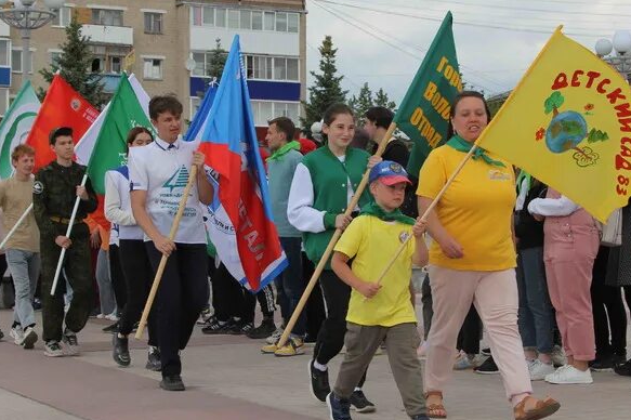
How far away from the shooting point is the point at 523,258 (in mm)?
10232

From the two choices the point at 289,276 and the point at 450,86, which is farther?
the point at 289,276

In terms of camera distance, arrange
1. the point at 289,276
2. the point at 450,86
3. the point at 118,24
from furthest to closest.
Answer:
the point at 118,24 > the point at 289,276 > the point at 450,86

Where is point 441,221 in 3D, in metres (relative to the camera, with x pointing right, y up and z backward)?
(0.77, -0.07, -7.87)

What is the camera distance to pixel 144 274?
34.0 ft

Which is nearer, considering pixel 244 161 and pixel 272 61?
pixel 244 161

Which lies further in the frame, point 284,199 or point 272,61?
point 272,61

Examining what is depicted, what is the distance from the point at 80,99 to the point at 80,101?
41mm

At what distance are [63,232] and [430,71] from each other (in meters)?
4.18

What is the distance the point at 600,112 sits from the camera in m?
7.99

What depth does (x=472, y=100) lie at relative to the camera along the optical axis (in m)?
8.03

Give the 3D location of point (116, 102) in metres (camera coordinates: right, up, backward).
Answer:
(-2.06, 1.12, -13.29)

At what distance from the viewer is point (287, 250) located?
40.5ft

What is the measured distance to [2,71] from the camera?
72.8 meters

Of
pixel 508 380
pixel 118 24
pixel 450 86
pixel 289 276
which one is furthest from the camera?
pixel 118 24

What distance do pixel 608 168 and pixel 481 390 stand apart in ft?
7.13

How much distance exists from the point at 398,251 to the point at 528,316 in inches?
130

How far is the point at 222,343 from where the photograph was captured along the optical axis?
1307 cm

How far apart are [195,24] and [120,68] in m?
5.83

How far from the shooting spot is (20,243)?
12.8 meters

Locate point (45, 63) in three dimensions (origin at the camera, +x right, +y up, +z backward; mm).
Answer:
(-15669, 8525, -74488)

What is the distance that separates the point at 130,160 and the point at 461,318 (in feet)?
9.85

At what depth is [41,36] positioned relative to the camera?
73833mm
